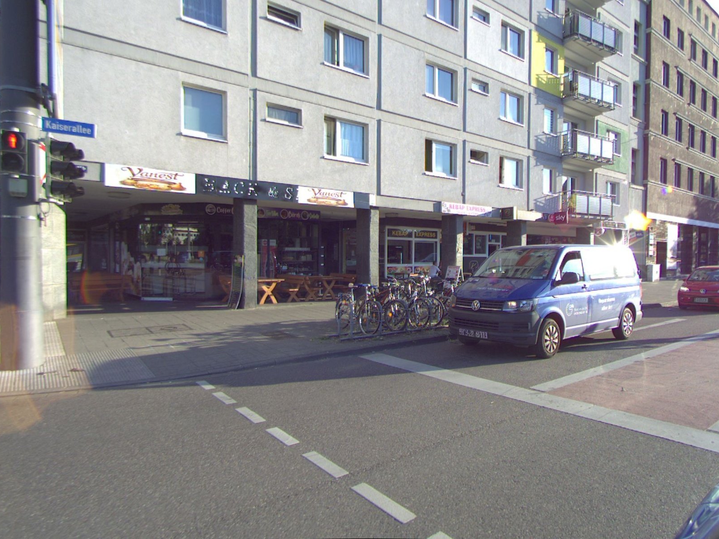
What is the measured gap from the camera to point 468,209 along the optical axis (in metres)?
17.6

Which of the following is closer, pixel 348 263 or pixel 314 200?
pixel 314 200

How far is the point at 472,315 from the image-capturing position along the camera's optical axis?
7593 mm

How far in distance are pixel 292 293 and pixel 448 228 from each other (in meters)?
7.16

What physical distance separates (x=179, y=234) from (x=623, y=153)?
2411 centimetres

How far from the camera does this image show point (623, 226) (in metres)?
26.3

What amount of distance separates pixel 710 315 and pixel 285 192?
12751 millimetres

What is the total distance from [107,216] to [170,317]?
1089cm

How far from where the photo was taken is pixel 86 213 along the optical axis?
19.5 meters

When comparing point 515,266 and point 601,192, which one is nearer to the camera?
point 515,266

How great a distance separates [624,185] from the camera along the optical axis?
25.6 metres

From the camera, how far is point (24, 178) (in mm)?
6201

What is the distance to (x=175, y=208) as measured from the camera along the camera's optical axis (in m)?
14.5

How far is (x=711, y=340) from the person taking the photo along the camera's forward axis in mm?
8584

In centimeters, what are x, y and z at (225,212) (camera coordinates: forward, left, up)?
(1467, 435, 179)

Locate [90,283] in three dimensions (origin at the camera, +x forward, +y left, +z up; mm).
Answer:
(13736, 8149, -393)

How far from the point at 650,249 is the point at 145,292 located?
28.8 meters

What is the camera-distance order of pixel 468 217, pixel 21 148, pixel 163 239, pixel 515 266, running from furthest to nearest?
1. pixel 468 217
2. pixel 163 239
3. pixel 515 266
4. pixel 21 148

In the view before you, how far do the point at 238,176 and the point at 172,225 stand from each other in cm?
715

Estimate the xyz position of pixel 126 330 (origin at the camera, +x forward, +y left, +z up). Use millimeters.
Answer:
(9011, 4635, -1173)

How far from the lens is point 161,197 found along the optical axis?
13642mm

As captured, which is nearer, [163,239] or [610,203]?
[163,239]

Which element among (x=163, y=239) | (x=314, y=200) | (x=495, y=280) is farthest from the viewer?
(x=163, y=239)
